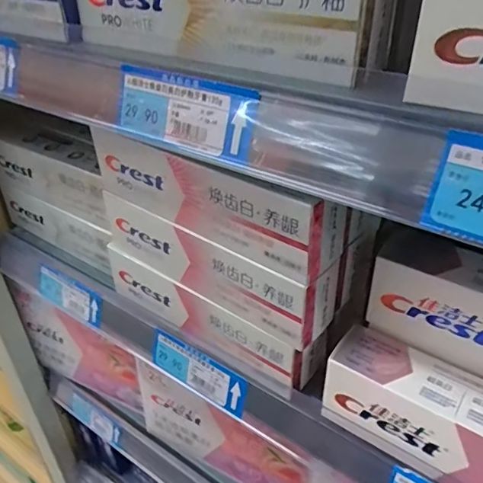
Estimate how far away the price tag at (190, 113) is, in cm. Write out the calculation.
Edges: (120, 98), (253, 130)
Real size ~ 7.7 cm
Size in the image = sqrt((253 - 120)**2 + (130 - 98)**2) = 137 px
Focal length ~ 480 px
Depth = focal length * real size / size in the image = 480 * 7.7 / 137 = 27.0 cm
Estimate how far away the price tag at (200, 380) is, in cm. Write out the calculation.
Edges: (154, 342), (245, 401)
Real size ~ 9.2 cm
Size in the image = sqrt((245 - 154)**2 + (401 - 342)**2) = 108 px
Depth = focal length * real size / size in the image = 480 * 9.2 / 108 = 40.9 cm
